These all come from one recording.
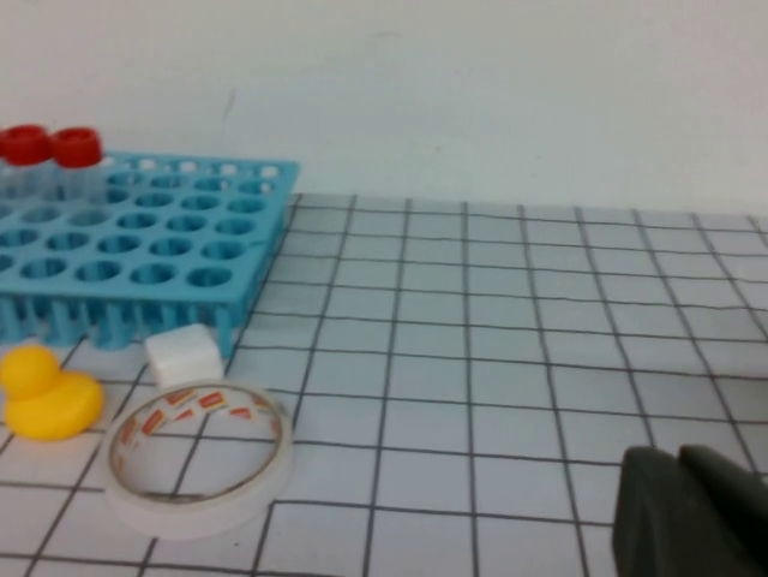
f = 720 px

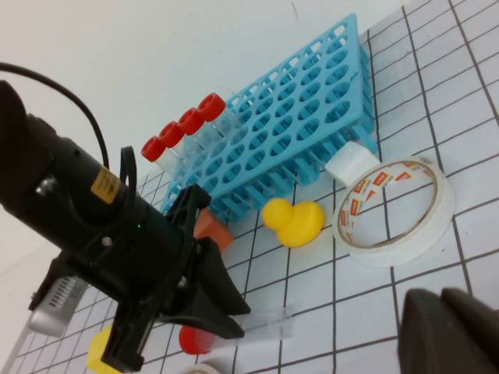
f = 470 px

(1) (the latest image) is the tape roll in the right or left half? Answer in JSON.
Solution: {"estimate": "right"}
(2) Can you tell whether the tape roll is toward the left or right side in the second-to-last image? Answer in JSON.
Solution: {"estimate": "left"}
